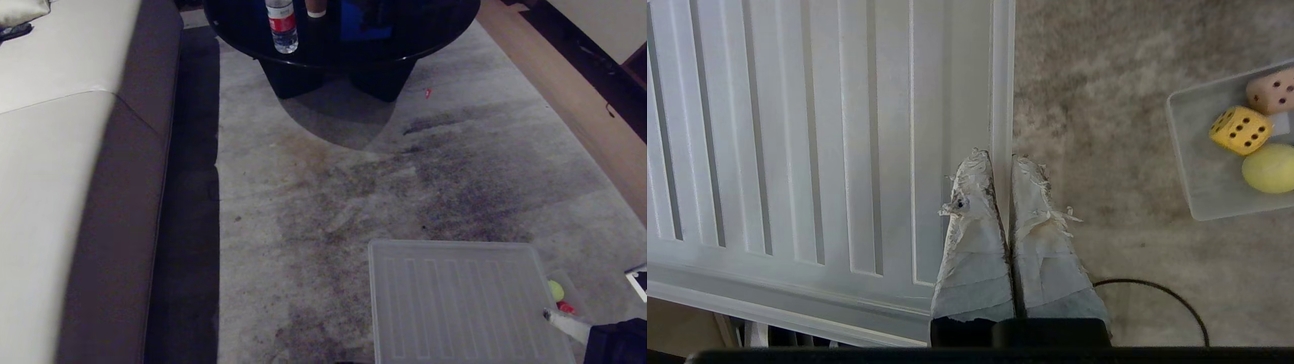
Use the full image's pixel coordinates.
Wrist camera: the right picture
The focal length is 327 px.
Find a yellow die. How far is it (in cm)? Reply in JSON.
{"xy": [1239, 129], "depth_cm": 42.6}
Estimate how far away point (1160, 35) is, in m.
0.475
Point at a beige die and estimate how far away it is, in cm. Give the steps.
Position in the image: (1271, 91)
Edge pixels: (1268, 75), (1277, 114)
Span in the image = √((1277 − 1268)² + (114 − 75)²) = 40 px
Real span ≈ 5.0 cm
Depth = focal length × real span / span in the image = 327 × 5.0 / 40 = 40.9 cm
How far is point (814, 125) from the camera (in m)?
0.194
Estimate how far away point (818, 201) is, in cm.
20.8
